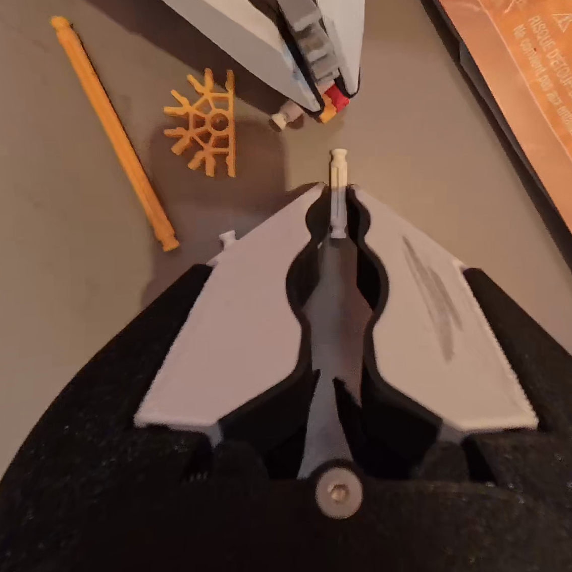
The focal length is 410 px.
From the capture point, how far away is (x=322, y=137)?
0.484 ft

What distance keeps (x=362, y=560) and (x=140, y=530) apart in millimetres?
26

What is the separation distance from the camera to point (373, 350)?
76mm

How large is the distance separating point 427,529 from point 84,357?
14.1 cm

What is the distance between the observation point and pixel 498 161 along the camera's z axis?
147 millimetres

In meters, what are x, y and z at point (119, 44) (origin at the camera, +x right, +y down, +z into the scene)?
(-0.058, -0.087, 0.144)

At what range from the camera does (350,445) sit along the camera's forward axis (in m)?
0.164

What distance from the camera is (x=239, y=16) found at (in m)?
0.087

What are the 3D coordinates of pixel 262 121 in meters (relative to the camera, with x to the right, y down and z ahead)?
(-0.008, -0.062, 0.147)

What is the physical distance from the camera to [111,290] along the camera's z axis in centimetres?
15.8

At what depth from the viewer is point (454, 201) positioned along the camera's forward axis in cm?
15.0

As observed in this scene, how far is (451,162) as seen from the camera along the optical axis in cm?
14.7

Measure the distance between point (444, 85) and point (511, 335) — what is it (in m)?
0.113

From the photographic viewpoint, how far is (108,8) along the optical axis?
0.143 metres

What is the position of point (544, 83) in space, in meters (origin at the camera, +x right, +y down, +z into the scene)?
(0.095, -0.074, 0.129)
